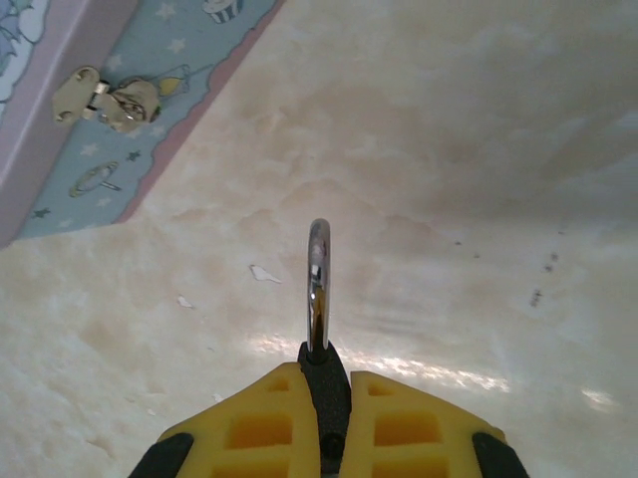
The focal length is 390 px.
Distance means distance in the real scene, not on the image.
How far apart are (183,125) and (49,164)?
5.9 cm

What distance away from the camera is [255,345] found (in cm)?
19.3

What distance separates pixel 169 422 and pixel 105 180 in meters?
0.145

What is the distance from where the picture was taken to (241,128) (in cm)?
17.4

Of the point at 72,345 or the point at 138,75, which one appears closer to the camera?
the point at 138,75

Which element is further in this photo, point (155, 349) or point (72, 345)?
point (72, 345)

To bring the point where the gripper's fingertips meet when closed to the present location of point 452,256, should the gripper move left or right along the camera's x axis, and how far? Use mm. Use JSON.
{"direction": "right", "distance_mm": 50}

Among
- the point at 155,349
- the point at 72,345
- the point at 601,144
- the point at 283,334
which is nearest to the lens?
the point at 601,144

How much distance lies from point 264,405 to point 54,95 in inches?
4.42

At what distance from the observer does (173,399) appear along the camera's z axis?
223 millimetres

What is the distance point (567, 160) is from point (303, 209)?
9.9 centimetres

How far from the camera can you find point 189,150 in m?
0.187

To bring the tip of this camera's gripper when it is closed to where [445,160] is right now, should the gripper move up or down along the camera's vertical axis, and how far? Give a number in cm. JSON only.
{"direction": "up", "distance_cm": 6.6}

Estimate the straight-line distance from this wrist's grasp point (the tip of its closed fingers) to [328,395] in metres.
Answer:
0.017

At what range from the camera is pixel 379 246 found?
159 mm

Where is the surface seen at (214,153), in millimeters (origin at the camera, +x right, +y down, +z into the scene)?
(-48, -42, 182)

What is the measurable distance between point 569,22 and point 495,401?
0.135 m

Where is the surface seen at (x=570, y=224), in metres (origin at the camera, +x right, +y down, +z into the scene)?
(0.085, -0.006, 0.132)

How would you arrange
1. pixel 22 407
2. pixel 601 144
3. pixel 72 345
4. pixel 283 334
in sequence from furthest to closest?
pixel 22 407
pixel 72 345
pixel 283 334
pixel 601 144

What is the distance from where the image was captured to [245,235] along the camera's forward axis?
0.184 m

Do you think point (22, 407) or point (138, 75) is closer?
point (138, 75)

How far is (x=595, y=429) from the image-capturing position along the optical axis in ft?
0.460

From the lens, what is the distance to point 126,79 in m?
0.133

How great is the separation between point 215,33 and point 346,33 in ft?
0.161

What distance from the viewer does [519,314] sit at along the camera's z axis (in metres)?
0.143

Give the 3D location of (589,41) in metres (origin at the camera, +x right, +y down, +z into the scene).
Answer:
(0.084, -0.063, 0.121)

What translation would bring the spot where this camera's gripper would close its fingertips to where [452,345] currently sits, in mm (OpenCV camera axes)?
(52, 5, 62)
